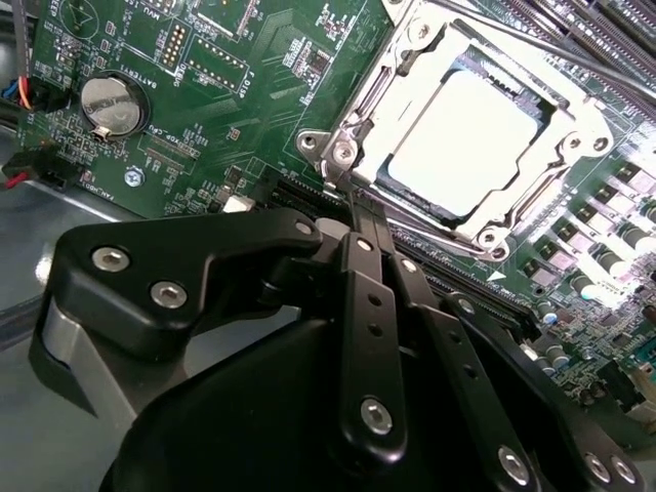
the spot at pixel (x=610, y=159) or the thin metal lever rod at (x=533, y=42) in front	The thin metal lever rod at (x=533, y=42)
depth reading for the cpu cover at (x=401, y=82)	13 centimetres
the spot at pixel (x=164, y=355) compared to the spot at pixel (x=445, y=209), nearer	The spot at pixel (x=164, y=355)
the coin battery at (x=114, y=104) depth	14 centimetres
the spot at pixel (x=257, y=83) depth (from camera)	14 centimetres
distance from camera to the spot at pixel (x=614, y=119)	15 centimetres
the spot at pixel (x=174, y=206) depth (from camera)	16 centimetres
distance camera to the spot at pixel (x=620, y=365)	21 centimetres
